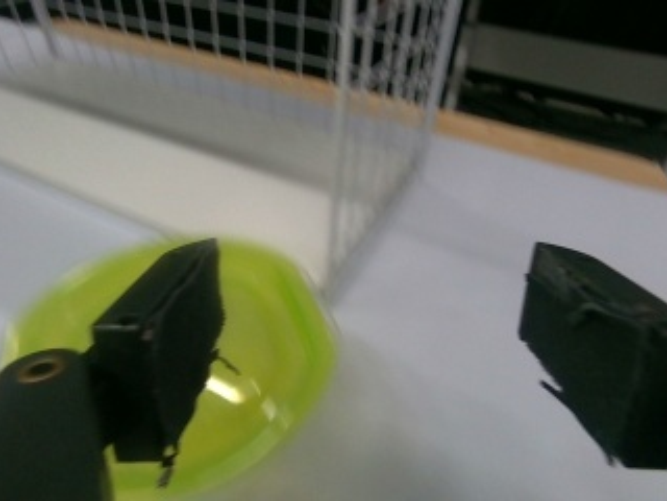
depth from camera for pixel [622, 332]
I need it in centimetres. 6.9 cm
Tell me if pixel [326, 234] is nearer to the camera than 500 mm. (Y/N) Y
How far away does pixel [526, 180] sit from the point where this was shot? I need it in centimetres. 35.0 cm
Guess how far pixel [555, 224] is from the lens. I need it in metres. 0.311 m
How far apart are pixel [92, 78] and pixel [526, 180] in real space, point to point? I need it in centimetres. 40.0 cm
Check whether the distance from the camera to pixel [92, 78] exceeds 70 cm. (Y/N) N
